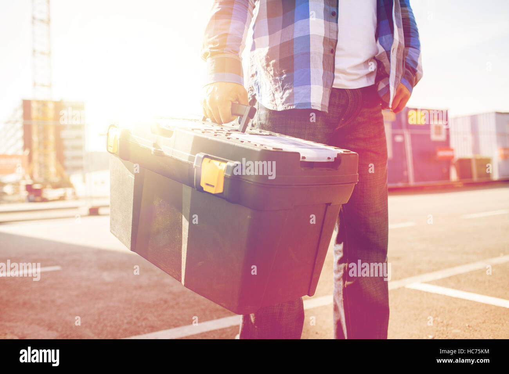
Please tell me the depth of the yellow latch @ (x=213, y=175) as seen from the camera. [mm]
1030
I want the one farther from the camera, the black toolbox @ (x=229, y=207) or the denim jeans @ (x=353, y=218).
denim jeans
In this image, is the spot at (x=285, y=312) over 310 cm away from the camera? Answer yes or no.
No
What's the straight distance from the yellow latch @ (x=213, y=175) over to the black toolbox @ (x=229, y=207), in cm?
7.6
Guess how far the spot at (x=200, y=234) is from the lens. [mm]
1096
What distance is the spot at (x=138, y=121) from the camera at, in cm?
124.2
